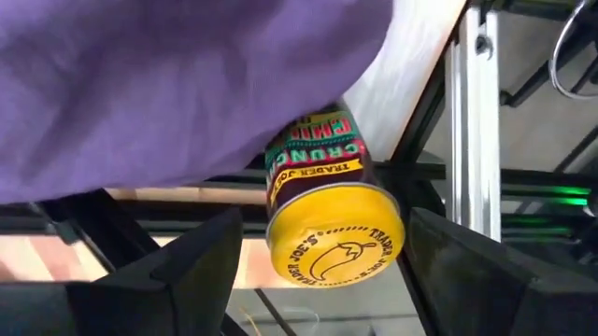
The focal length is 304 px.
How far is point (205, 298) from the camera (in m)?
0.07
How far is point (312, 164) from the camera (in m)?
0.12
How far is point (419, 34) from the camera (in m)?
0.18
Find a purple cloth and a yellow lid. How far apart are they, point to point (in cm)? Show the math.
Purple cloth: pixel (177, 84), depth ≈ 11.1 cm
Yellow lid: pixel (334, 244), depth ≈ 11.6 cm
Offset in the image plane ≈ 8.4 cm
Depth offset = 11.6 - 11.1 = 0.5 cm
Straight-line distance = √(offset in the image plane² + depth offset²) = √(8.4² + 0.5²) = 8.4 cm
